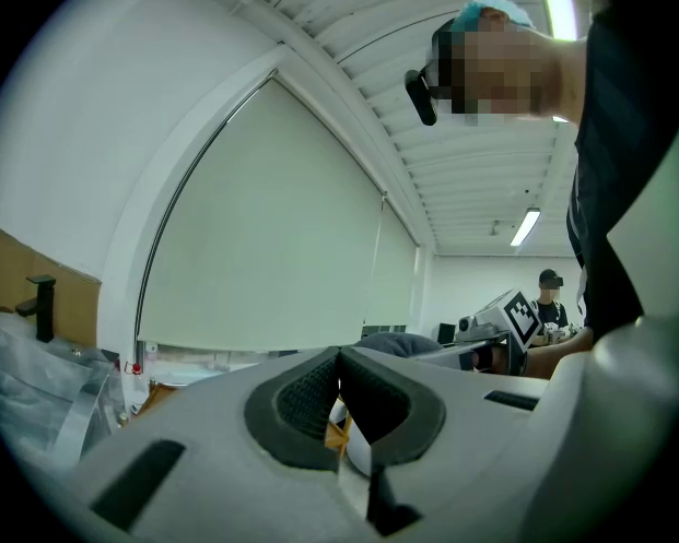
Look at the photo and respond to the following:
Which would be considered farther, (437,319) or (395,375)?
(437,319)

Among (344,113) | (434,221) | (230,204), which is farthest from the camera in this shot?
(434,221)

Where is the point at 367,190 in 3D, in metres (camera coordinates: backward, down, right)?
(-1.756, -0.928, 0.328)

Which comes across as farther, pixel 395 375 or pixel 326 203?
pixel 326 203

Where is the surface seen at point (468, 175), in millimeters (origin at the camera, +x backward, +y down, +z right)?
(-1621, -1229, 1673)

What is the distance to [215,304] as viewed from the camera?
2.258 feet

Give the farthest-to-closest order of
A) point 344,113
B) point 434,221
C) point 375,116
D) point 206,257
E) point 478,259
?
1. point 478,259
2. point 434,221
3. point 375,116
4. point 344,113
5. point 206,257

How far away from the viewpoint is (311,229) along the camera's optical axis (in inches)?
45.12

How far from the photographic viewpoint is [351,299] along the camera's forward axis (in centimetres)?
153.0

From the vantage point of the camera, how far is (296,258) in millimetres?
1061

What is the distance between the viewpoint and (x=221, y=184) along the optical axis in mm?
673

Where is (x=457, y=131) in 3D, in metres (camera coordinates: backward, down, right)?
(-1.153, -1.425, 1.222)

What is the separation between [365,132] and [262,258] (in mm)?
1569

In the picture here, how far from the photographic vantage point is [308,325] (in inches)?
44.94

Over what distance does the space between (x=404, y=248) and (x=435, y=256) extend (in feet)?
5.850

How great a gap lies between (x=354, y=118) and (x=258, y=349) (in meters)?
2.031

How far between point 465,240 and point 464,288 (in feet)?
3.619

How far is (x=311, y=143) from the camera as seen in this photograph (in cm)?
110.6

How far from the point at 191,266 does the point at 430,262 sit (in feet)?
13.222

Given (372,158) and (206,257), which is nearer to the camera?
(206,257)

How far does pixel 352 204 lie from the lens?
1.527m

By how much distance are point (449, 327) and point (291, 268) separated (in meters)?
3.554

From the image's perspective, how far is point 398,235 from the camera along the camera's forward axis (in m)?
2.458
